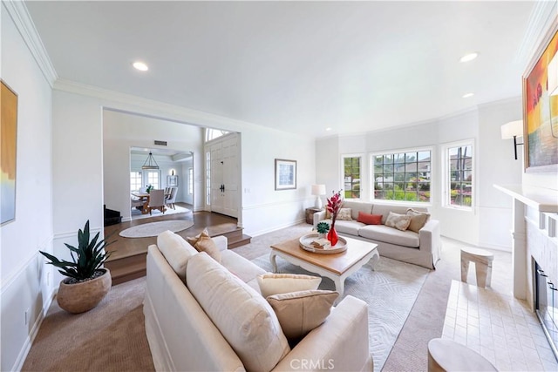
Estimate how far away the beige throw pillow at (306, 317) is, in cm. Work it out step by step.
Edge pixels: (268, 302), (338, 293)
Real span ≈ 36.3 cm
Apparent span = √((338 − 268)² + (302 − 293)²) = 71 px
Focal length ≈ 200 px
Distance from the camera = focal length × real span ÷ apparent span = 200 × 36.3 ÷ 71 = 102.3 cm
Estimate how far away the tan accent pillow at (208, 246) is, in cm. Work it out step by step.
Edge pixels: (193, 244), (220, 259)
Real span ≈ 30.6 cm
Apparent span = √((220 − 193)² + (259 − 244)²) = 31 px
Distance from the camera = focal length × real span ÷ apparent span = 200 × 30.6 ÷ 31 = 197.4 cm
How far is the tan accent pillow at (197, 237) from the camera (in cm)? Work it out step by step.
Edge pixels: (188, 242), (208, 232)
Real span ≈ 23.9 cm
Apparent span = √((208 − 188)² + (242 − 232)²) = 22 px
Distance from the camera = focal length × real span ÷ apparent span = 200 × 23.9 ÷ 22 = 217.3 cm
